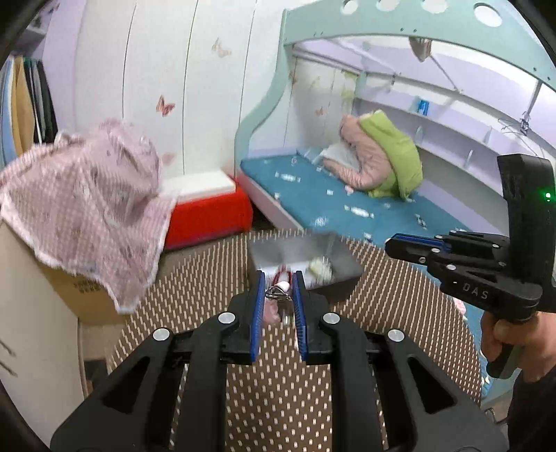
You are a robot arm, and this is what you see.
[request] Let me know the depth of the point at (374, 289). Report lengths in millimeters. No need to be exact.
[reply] Roughly 325 millimetres.
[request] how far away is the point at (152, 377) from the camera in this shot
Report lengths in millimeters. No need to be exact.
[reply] Roughly 39 millimetres.
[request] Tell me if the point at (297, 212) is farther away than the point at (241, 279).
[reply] Yes.
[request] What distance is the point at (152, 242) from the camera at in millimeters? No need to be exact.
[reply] Roughly 932 millimetres.
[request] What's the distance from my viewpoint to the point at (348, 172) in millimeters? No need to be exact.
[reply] Roughly 1357 millimetres.
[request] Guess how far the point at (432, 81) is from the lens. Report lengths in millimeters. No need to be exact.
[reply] Roughly 1047 millimetres.
